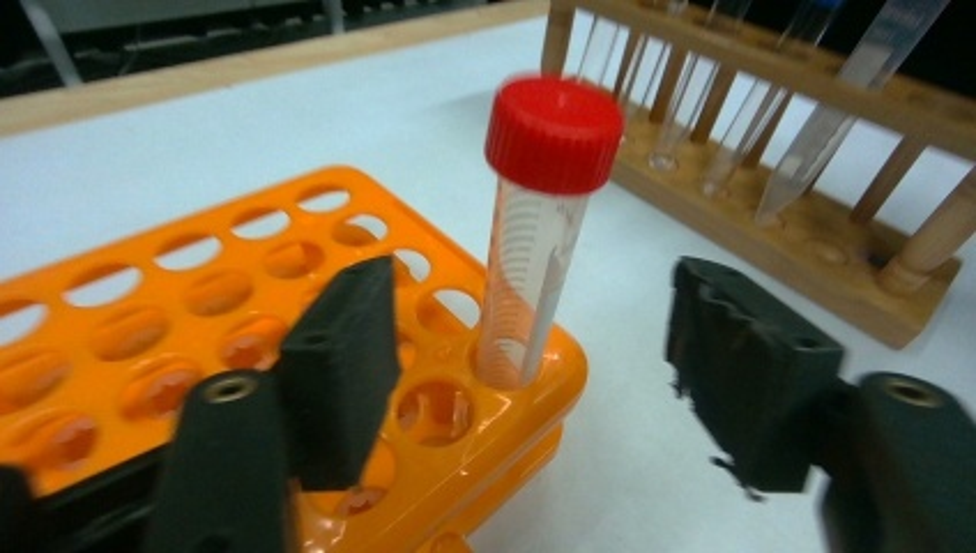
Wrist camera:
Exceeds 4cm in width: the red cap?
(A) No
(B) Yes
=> A
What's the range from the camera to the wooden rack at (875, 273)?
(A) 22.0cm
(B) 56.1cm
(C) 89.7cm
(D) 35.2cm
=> A
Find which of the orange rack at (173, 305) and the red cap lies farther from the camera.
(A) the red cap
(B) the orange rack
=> B
